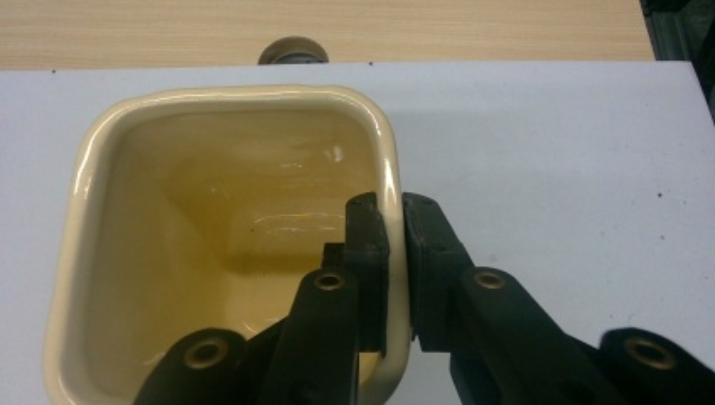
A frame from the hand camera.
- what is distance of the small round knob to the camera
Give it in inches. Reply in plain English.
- Estimated at 10.1 inches.
